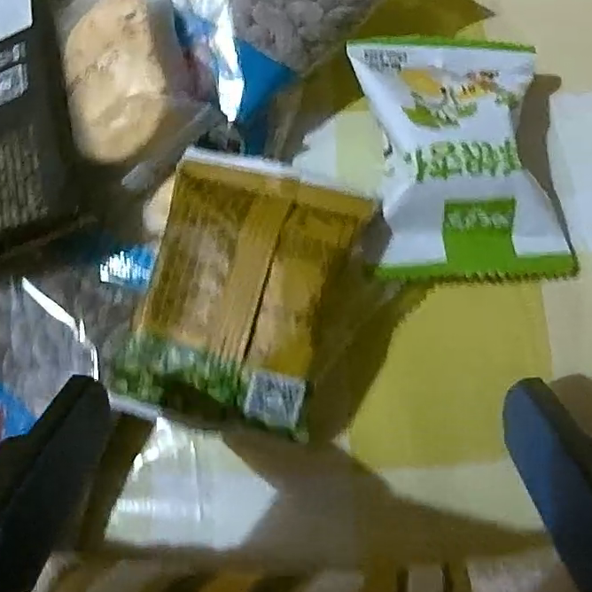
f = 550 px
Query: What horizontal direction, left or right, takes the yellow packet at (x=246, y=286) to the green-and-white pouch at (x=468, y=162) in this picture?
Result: right
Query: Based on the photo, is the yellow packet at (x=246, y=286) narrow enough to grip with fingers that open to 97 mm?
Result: yes
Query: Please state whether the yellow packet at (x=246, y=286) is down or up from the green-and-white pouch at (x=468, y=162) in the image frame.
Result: down
